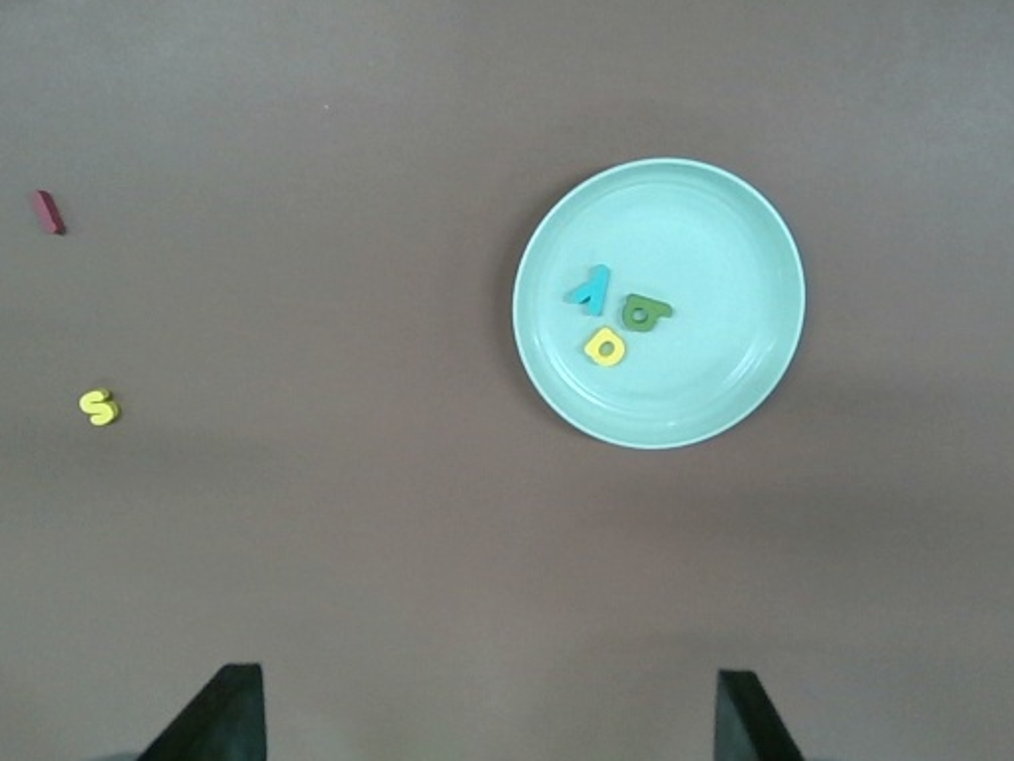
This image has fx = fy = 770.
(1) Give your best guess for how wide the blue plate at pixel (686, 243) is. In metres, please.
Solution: 0.197
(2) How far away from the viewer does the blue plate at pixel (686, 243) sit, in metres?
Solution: 0.530
